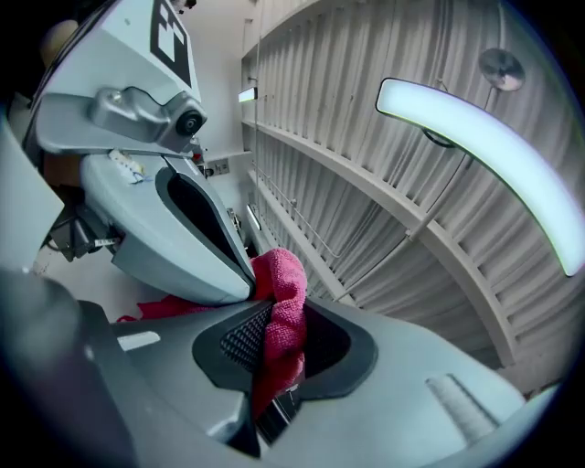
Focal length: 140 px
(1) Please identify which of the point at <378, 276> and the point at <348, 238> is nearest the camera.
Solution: The point at <378, 276>.
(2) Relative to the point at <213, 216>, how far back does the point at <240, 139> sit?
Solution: Around 3.15 metres.
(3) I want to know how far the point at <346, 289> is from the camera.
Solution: Around 1.75 metres.
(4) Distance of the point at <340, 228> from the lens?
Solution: Around 1.55 metres.
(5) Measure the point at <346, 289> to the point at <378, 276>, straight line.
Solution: Around 0.63 metres.
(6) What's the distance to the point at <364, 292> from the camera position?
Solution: Around 1.48 metres.
